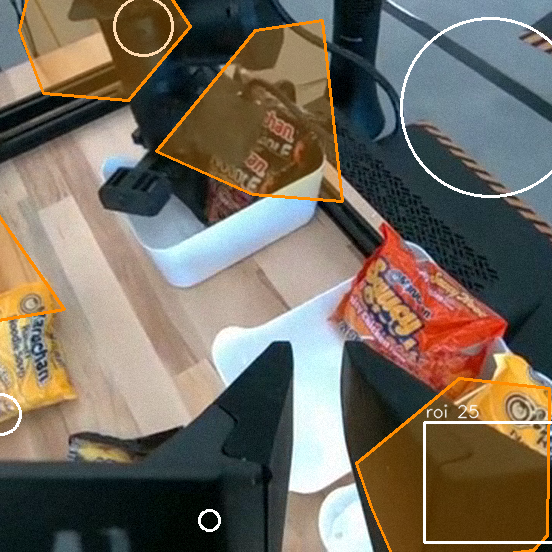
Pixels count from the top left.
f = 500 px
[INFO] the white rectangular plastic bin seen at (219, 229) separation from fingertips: 364 mm
